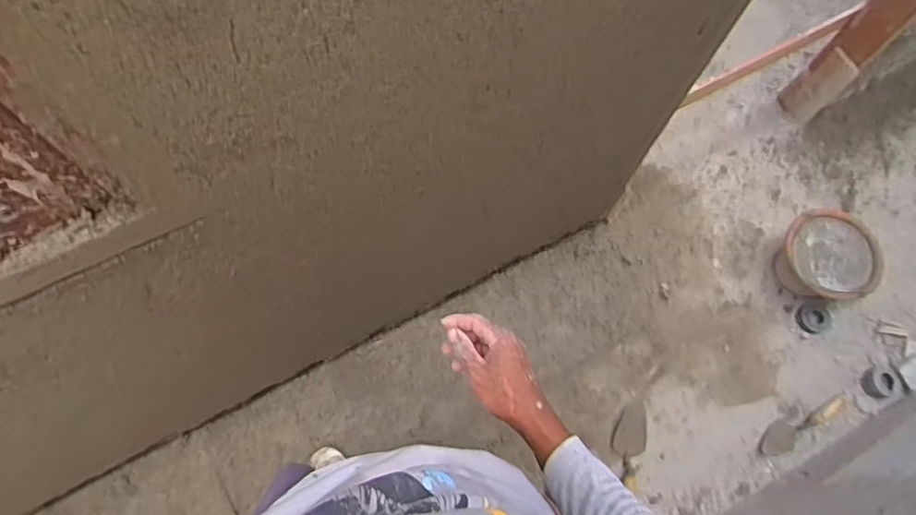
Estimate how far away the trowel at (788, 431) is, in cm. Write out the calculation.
Endpoints: (759, 441), (845, 405)
True span ≈ 24.8 cm
Span in pixels = √((845 − 759)² + (441 − 405)²) = 93 px
Focal length ≈ 580 px
Depth = focal length × true span / span in pixels = 580 × 24.8 / 93 = 154.7 cm
